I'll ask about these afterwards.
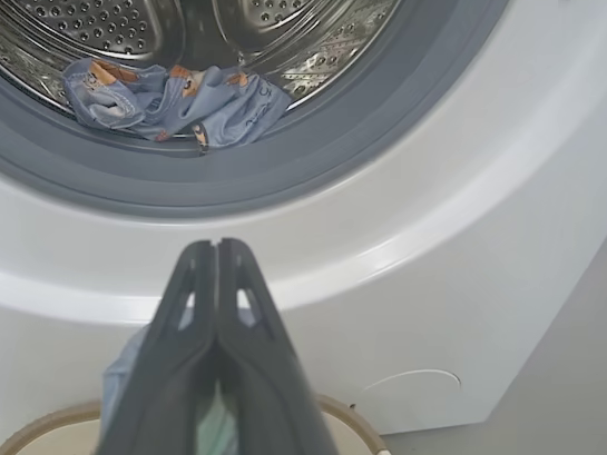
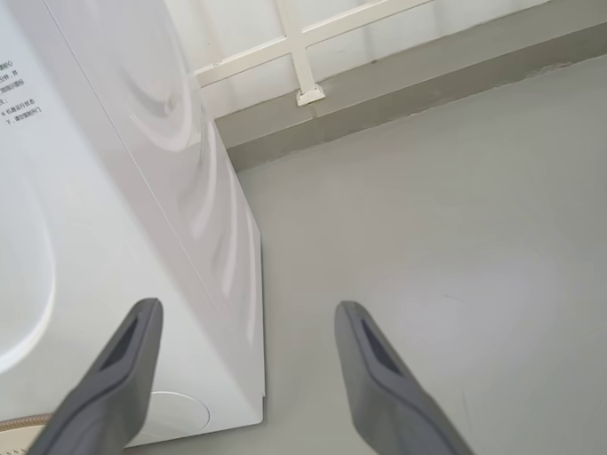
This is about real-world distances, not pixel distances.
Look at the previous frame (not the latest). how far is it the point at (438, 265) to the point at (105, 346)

8.6 inches.

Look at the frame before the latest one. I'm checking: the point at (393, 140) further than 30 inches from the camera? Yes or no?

No.

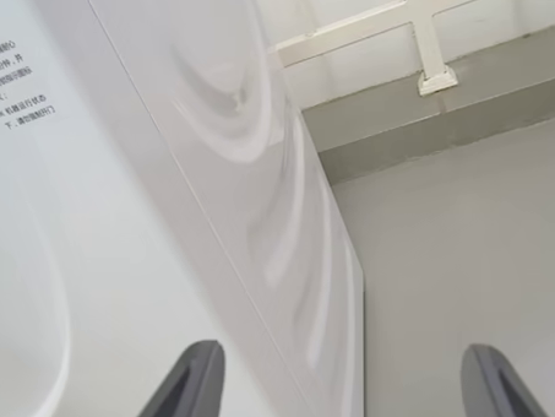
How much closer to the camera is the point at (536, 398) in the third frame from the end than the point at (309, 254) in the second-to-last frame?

5.5 inches.

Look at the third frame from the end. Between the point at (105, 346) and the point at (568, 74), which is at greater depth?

The point at (105, 346).

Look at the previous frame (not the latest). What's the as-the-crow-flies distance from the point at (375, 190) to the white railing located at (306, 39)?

15.1 inches.

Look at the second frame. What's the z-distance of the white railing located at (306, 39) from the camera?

37.3 inches.

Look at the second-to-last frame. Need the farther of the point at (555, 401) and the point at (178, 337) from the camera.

The point at (555, 401).

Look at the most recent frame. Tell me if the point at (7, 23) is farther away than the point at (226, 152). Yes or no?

No.

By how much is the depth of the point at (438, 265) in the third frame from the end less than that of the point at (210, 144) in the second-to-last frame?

8.9 inches.

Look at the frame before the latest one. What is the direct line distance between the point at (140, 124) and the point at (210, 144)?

9.3 inches.

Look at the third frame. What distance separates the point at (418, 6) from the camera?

36.7 inches.

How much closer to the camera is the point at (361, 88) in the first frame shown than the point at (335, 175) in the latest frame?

26.9 inches.

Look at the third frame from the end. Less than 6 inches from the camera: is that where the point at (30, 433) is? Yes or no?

No.

